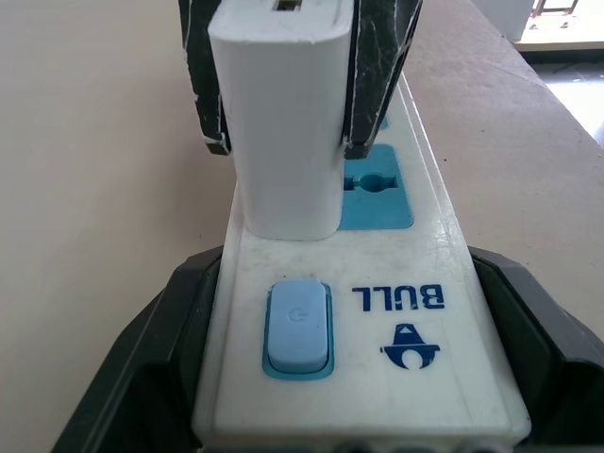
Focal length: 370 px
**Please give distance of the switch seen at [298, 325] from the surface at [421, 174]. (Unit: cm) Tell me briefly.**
Roughly 6.1 cm in a straight line.

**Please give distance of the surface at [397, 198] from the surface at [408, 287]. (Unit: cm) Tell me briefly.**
Roughly 2.9 cm in a straight line.

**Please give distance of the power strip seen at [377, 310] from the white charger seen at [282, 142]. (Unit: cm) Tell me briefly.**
Roughly 3.9 cm in a straight line.

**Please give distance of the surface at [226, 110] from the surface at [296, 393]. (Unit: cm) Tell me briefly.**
Roughly 5.2 cm in a straight line.

